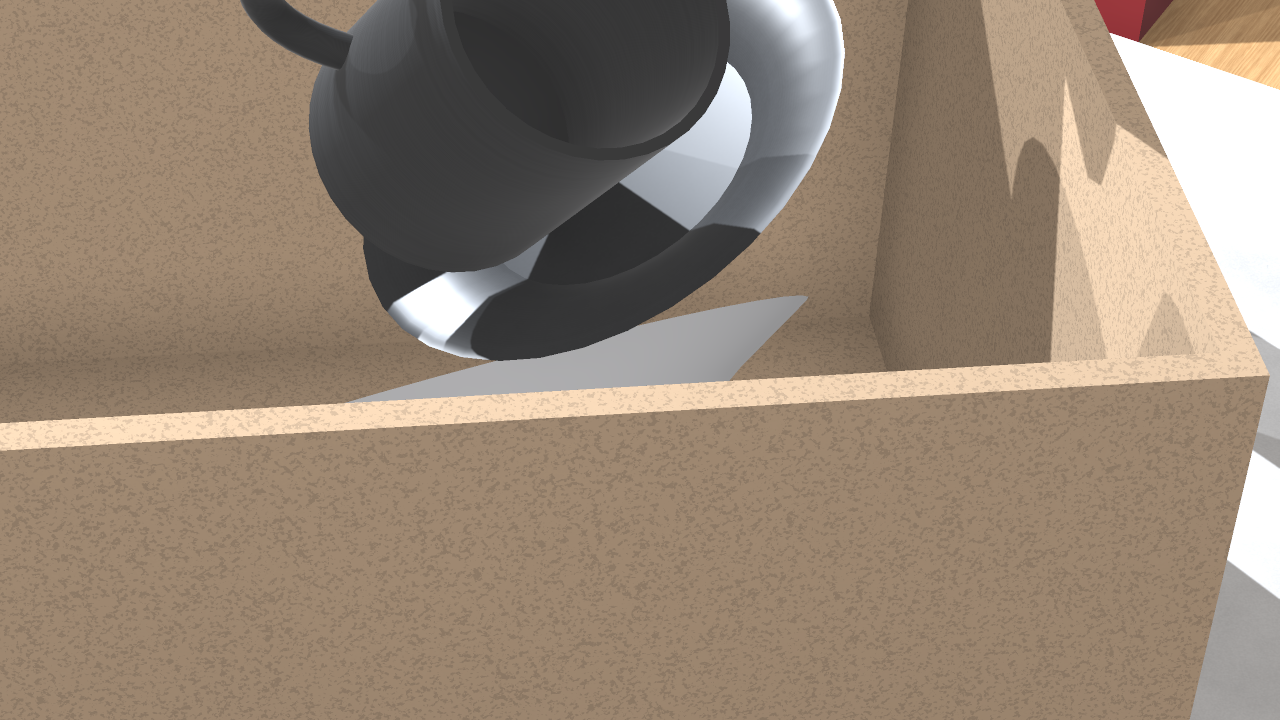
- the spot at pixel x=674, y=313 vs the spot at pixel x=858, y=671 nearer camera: The spot at pixel x=858, y=671
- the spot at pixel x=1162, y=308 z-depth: 0.728 m
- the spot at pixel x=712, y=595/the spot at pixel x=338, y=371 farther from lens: The spot at pixel x=338, y=371
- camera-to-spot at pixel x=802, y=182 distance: 1.001 m
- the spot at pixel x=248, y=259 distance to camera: 0.988 m
